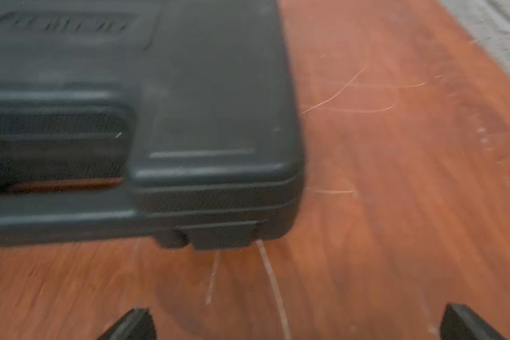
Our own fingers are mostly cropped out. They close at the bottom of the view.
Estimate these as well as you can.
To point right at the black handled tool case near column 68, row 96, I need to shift 101 mm to the left and 49 mm up.
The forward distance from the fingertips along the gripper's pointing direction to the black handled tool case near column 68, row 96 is 64 mm.
